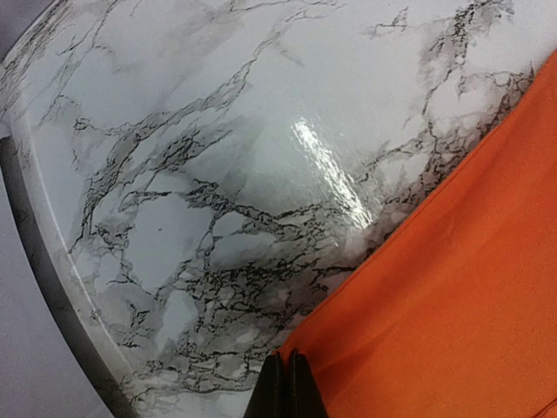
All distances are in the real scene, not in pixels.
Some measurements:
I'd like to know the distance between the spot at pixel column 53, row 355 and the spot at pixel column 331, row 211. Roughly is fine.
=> 168 mm
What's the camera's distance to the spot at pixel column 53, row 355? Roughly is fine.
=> 112 mm
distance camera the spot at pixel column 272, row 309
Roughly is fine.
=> 139 mm
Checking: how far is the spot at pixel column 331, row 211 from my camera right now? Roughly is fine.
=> 136 mm
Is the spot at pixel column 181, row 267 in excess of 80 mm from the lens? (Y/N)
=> Y
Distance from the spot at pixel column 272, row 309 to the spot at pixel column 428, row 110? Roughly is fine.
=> 128 mm
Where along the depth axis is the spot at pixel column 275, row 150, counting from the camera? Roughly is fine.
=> 138 mm
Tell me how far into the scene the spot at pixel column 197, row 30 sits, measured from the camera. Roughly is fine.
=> 142 mm
